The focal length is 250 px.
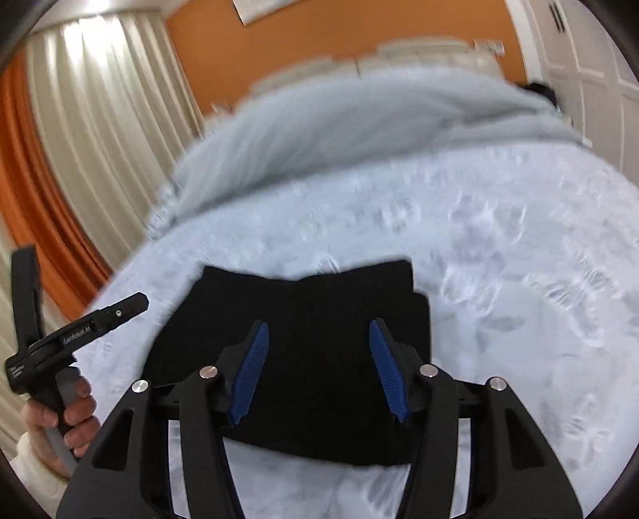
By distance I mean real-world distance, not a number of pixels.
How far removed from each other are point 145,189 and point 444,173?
170.0cm

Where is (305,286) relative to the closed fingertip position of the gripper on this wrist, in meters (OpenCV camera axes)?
(-0.013, -0.011, 0.109)

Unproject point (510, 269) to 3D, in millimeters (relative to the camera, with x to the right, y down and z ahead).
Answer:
(225, 11, 223)

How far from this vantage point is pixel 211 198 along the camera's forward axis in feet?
2.44

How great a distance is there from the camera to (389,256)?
315mm

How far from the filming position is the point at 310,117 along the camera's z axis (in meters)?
0.57

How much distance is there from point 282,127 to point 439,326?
61.3 centimetres

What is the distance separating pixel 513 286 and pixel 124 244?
1.71m

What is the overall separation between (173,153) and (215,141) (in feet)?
4.03

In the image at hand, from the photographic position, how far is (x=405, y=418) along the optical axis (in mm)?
64

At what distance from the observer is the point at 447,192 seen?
0.39m

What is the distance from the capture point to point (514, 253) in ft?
0.77

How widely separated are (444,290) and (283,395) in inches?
7.60

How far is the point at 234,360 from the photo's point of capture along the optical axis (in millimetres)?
86

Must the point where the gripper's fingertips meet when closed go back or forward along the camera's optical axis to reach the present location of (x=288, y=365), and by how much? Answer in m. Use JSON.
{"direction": "forward", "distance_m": 0.050}

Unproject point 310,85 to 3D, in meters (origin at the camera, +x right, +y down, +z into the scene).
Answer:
(-0.019, -0.504, 0.582)

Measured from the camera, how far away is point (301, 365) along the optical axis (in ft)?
0.57

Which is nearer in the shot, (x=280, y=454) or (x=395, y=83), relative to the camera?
(x=280, y=454)

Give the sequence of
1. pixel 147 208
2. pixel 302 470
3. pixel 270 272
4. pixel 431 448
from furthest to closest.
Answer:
pixel 147 208
pixel 270 272
pixel 302 470
pixel 431 448

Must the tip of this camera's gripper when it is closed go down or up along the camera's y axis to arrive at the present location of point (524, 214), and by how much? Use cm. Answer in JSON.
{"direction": "up", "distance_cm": 10.7}

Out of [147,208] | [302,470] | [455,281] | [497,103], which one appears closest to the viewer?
[302,470]

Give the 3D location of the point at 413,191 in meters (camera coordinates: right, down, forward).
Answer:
(0.183, -0.129, 0.429)

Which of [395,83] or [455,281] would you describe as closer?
[455,281]

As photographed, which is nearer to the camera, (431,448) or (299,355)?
(431,448)

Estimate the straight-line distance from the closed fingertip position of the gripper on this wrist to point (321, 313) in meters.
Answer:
0.07

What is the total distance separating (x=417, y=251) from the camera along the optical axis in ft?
0.99

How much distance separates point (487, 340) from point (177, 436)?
339 mm
